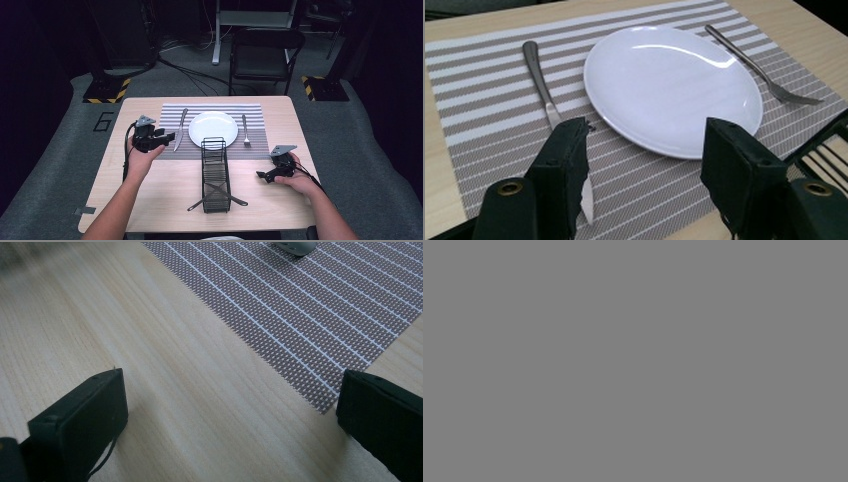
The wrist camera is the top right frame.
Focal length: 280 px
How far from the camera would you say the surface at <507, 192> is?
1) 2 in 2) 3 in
2) 3 in
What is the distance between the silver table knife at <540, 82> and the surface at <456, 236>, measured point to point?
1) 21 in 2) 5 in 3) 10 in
3) 10 in
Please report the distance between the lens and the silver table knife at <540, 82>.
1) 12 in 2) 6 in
1) 12 in
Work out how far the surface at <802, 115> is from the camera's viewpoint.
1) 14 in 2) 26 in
1) 14 in
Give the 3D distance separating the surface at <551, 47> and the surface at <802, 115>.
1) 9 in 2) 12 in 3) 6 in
2) 12 in
